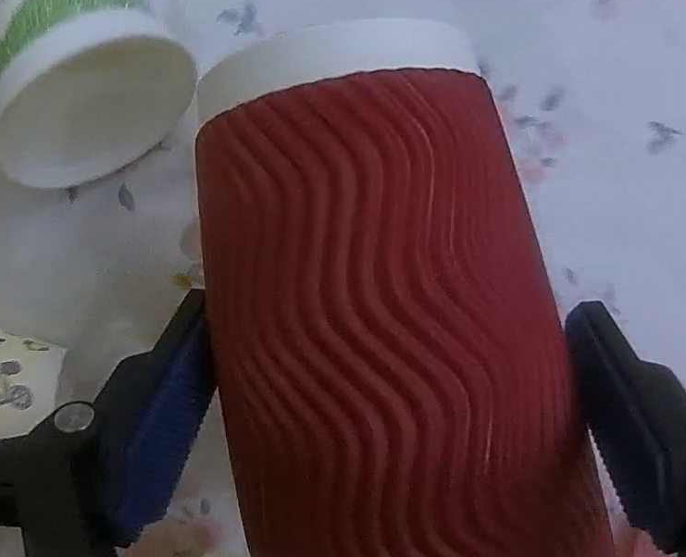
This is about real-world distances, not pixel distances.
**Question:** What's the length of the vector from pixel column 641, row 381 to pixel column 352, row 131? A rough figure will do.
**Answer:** It's about 7 cm.

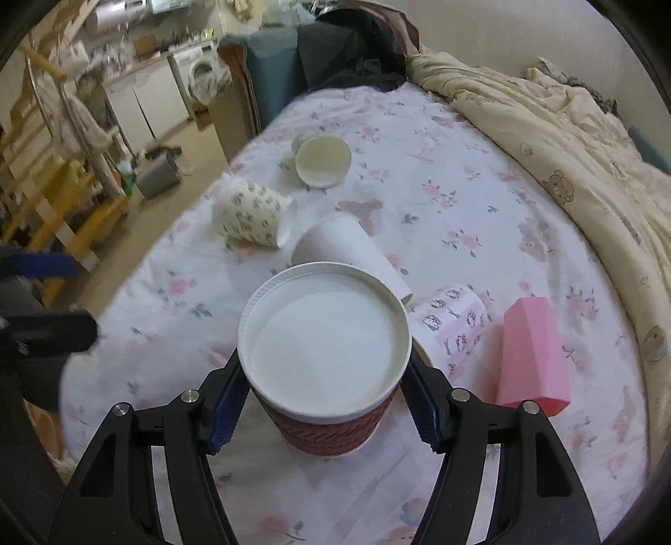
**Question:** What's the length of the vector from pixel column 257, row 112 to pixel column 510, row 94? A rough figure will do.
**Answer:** It's about 61 cm.

